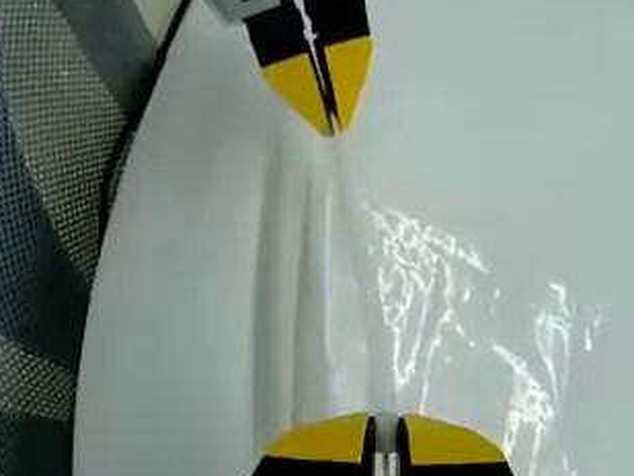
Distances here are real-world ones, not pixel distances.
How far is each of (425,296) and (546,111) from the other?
215 millimetres

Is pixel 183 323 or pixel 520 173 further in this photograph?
pixel 520 173

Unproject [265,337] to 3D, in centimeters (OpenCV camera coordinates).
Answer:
(-2.4, 4.6, 19.7)

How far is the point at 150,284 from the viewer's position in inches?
7.75

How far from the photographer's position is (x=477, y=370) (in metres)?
0.206

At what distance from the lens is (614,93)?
0.364 m

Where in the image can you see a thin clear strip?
(358, 275)

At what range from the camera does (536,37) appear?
0.371 m

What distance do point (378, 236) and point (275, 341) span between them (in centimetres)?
7.9

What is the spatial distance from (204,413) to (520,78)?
0.348 meters

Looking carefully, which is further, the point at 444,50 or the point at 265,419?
the point at 444,50

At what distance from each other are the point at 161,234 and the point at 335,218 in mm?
92

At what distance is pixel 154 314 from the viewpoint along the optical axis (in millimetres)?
191

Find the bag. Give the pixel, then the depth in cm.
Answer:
(464, 316), 21.8 cm

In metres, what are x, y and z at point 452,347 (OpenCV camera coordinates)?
(0.068, 0.058, 0.209)

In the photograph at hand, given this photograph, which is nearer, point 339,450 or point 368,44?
point 339,450

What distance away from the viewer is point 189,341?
189 millimetres

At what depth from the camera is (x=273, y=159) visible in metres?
0.241

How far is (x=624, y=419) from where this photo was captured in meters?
0.204
